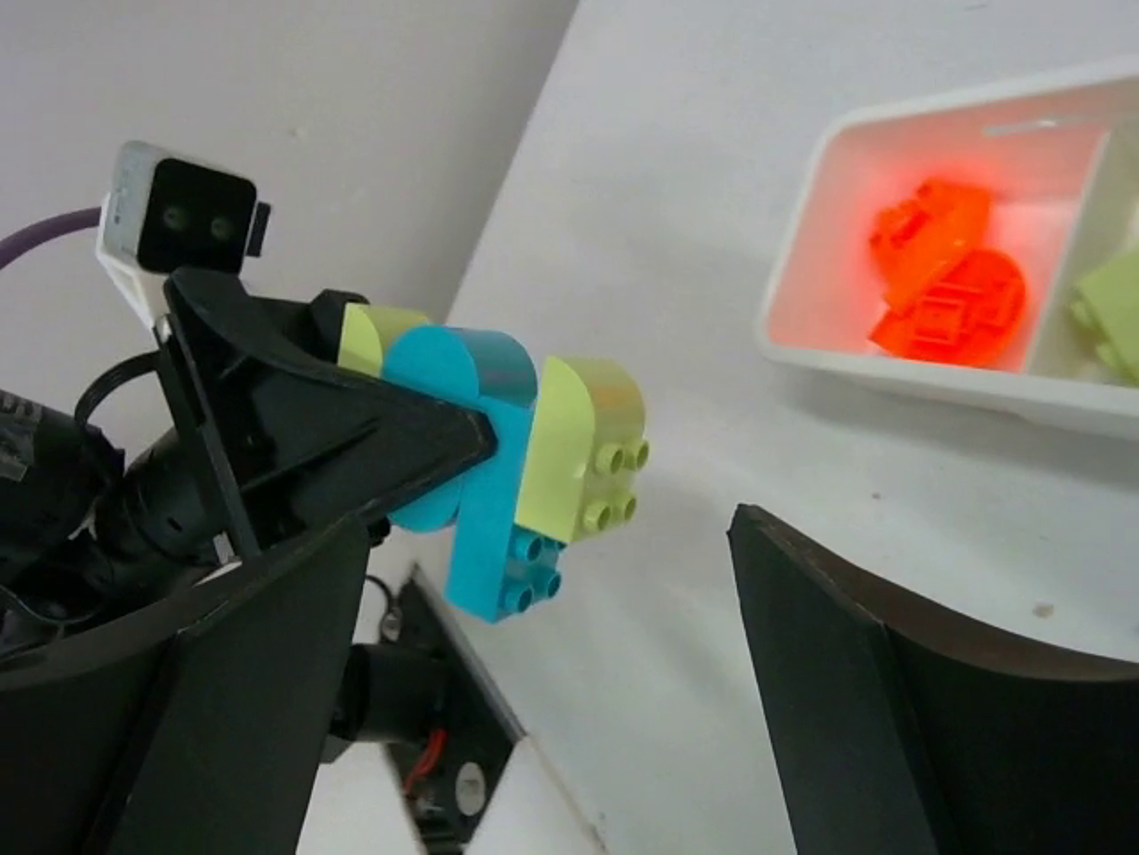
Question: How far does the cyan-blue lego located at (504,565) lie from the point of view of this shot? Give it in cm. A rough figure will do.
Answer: 20 centimeters or so.

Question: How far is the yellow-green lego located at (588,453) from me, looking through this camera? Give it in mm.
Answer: Around 182 millimeters.

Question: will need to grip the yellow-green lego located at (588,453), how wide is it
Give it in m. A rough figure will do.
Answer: 0.03 meters, roughly.

